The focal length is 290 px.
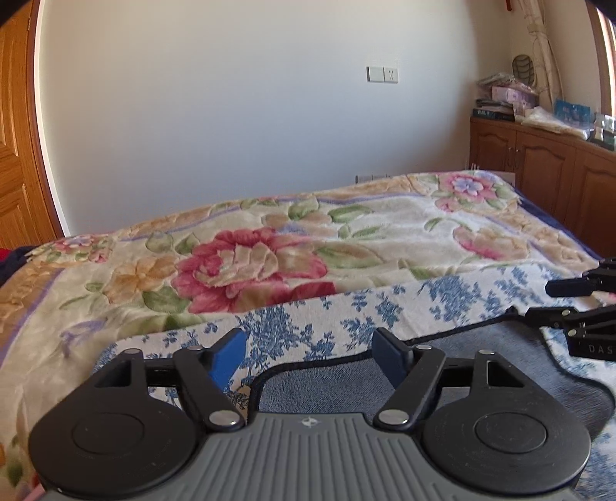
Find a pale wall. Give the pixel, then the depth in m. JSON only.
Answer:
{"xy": [231, 96], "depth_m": 1.138}

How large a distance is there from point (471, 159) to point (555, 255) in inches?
52.18

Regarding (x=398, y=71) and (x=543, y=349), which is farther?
(x=398, y=71)

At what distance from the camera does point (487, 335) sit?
0.811 ft

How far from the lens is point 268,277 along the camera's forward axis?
435mm

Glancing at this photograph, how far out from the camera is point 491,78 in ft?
3.617

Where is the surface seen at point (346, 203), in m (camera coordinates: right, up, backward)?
(0.082, 0.145, -0.644)

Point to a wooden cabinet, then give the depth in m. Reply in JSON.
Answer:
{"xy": [538, 154], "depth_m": 0.933}

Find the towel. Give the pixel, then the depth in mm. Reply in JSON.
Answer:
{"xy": [346, 308], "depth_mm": 320}

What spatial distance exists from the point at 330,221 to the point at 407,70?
1.201 meters

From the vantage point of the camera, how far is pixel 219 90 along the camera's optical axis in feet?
3.649

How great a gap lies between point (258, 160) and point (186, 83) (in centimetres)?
54.3

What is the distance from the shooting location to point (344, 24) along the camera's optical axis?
3.366 ft

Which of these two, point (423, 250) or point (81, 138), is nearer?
point (423, 250)

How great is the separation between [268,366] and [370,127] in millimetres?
1381

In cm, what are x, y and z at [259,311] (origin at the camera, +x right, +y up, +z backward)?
(-5.9, -5.1, -32.3)

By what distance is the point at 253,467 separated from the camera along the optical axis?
44 mm

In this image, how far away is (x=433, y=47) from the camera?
1.117 m

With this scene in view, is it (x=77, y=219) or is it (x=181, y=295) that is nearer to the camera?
(x=181, y=295)

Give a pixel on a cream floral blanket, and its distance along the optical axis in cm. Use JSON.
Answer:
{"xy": [269, 239], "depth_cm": 53.7}

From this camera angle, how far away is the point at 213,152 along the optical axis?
1.259 m
